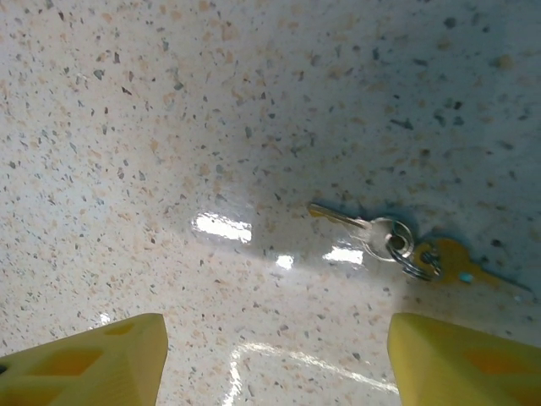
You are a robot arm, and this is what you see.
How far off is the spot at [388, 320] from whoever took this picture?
100 mm
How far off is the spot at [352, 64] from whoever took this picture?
80 mm
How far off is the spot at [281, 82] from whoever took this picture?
88 mm
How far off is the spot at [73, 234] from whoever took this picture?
144 mm
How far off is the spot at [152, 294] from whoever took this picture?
138 mm
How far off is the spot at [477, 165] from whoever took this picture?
77 mm
